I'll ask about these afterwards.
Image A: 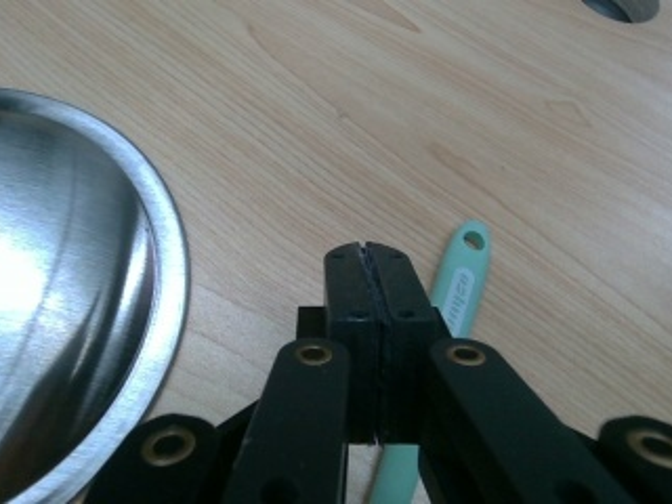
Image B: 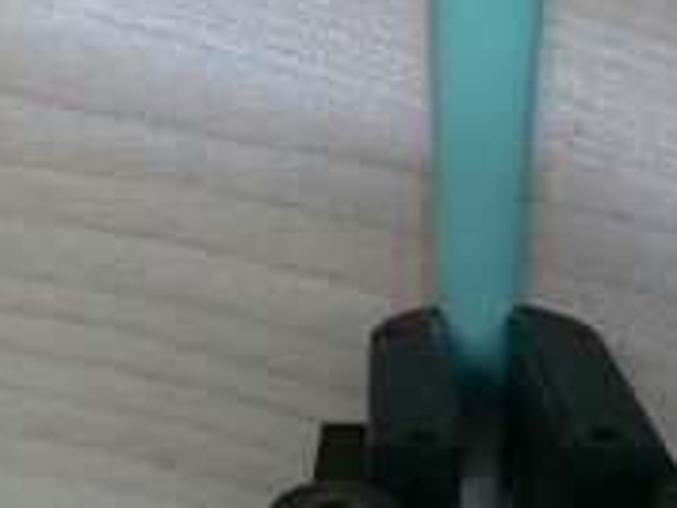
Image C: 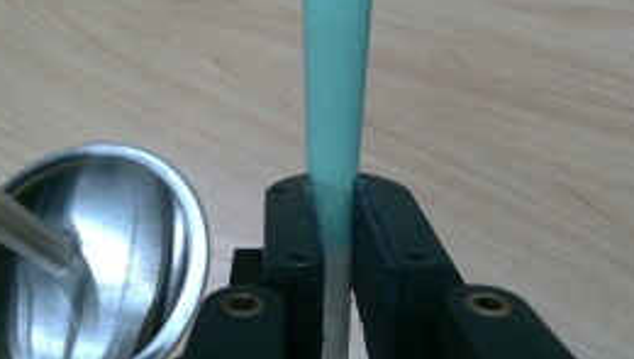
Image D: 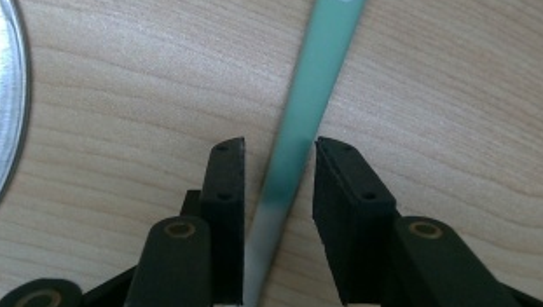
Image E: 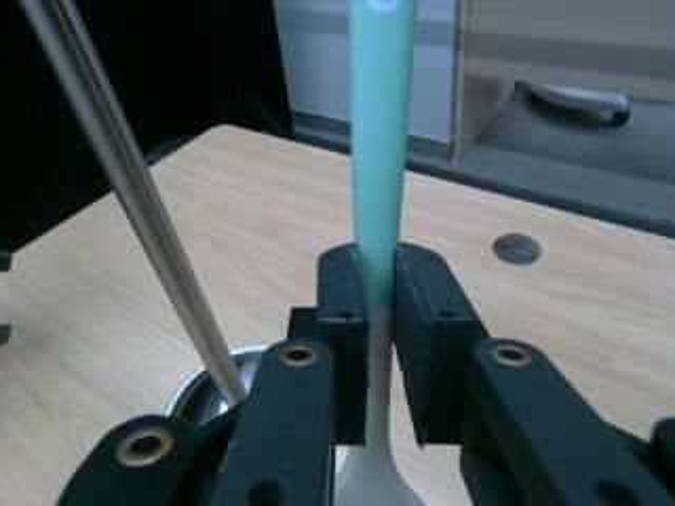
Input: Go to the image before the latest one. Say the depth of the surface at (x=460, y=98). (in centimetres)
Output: roughly 12.4 centimeters
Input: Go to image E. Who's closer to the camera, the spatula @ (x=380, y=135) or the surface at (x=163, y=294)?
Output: the spatula @ (x=380, y=135)
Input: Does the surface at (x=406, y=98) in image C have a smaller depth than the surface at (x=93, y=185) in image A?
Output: no
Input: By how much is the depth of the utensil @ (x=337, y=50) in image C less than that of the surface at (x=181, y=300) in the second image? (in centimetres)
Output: 2.9 centimeters
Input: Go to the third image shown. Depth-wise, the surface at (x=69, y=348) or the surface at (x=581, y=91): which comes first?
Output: the surface at (x=69, y=348)
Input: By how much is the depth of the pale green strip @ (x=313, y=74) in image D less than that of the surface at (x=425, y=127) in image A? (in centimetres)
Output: 6.4 centimeters
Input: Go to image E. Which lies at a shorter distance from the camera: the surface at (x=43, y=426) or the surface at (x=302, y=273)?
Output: the surface at (x=43, y=426)
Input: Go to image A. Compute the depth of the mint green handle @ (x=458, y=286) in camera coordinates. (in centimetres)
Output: roughly 14.7 centimeters
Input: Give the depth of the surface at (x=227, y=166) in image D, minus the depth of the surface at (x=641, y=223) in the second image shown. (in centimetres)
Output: -2.2 centimeters
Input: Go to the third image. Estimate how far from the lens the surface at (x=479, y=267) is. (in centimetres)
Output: roughly 25.5 centimeters
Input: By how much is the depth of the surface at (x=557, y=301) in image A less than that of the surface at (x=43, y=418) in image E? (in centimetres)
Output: 24.8 centimeters
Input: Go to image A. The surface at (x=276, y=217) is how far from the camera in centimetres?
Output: roughly 15.4 centimeters
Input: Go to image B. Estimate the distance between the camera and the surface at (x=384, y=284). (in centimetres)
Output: roughly 11.0 centimeters
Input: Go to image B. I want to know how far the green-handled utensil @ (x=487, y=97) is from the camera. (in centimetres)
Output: roughly 8.6 centimeters
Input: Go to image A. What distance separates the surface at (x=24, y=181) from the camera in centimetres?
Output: roughly 14.2 centimeters
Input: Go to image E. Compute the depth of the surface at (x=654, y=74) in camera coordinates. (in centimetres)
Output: roughly 120.4 centimeters
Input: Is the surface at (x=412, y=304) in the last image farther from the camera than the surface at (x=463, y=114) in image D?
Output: no
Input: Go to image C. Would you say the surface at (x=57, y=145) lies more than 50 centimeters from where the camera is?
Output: no
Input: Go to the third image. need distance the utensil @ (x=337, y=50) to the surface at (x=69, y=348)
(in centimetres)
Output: roughly 23.4 centimeters
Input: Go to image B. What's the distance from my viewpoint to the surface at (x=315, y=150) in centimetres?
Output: roughly 11.1 centimeters
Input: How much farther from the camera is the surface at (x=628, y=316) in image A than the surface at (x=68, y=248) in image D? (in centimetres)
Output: 4.4 centimeters
